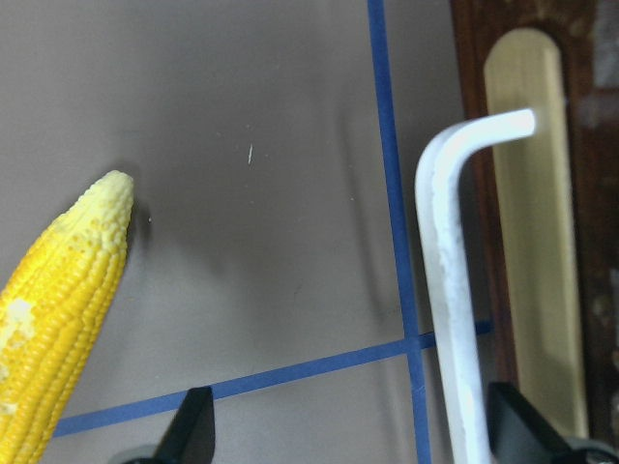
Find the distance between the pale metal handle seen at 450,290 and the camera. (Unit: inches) Roughly 4.8in.
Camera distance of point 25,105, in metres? Close to 0.223m.
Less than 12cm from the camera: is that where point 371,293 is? no
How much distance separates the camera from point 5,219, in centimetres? 22.8cm.
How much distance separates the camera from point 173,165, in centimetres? Approximately 24.3cm.
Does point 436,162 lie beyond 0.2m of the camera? no
